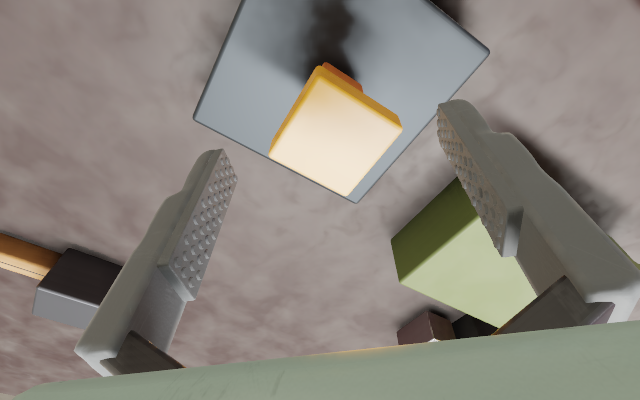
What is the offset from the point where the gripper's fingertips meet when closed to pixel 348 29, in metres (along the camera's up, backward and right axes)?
(0.070, -0.051, 0.011)

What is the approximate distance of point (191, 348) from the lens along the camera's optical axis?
1.556 ft

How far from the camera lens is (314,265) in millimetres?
367

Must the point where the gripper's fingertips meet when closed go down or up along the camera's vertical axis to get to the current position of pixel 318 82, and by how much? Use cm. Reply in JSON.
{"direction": "up", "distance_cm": 2.4}

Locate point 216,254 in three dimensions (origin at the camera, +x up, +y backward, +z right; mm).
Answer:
(-57, -358, -108)

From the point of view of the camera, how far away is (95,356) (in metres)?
0.07

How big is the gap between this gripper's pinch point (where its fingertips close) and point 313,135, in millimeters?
18

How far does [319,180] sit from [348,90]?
0.04 metres

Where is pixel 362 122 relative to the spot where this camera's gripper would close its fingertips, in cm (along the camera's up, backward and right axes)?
(1.1, -1.1, 1.4)

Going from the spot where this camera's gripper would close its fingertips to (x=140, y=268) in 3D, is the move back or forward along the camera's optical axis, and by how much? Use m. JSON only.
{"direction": "back", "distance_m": 0.047}

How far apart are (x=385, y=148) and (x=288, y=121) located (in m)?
0.04

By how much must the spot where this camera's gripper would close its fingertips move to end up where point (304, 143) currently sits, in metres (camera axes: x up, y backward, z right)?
(0.003, -0.018, -0.011)

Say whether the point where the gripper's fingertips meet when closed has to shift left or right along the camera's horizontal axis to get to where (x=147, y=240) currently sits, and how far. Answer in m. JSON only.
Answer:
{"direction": "left", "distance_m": 0.052}

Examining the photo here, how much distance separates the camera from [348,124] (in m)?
0.14

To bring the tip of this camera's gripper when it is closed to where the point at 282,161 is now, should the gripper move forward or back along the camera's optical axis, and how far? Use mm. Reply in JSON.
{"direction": "forward", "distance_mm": 24}

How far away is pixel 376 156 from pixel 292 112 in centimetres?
4.2

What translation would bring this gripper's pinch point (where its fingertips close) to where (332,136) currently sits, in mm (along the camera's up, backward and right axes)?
(6, -16, 2)

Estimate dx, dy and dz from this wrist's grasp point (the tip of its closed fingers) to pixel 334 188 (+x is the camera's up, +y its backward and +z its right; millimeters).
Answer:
(-16, -32, 3)

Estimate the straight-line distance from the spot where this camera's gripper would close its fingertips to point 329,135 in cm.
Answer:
1.7

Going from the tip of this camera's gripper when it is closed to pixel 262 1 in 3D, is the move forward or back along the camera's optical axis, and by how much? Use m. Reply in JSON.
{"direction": "forward", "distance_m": 0.044}
